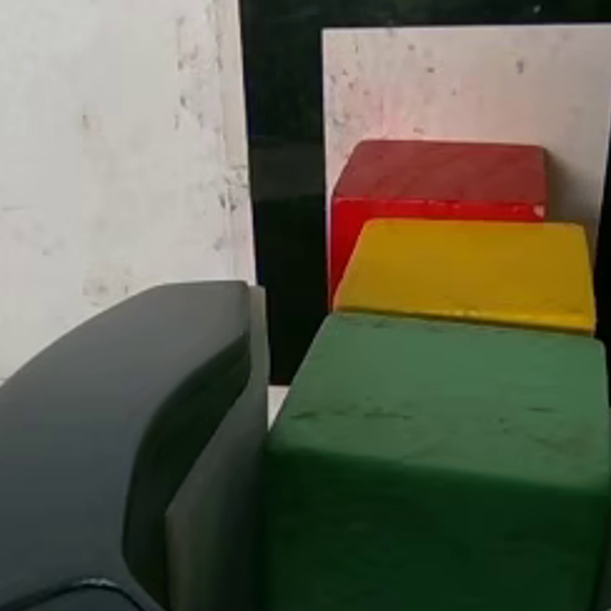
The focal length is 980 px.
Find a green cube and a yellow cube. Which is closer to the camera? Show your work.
Green cube: pixel (434, 451), depth ≈ 10.7 cm
Yellow cube: pixel (474, 271), depth ≈ 15.4 cm
Comparison: 10.7 < 15.4
Closer to the camera: green cube
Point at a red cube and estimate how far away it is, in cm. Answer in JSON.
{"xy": [396, 179], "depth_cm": 19.1}
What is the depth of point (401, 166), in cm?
19.7
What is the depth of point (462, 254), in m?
0.161
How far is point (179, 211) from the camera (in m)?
0.236
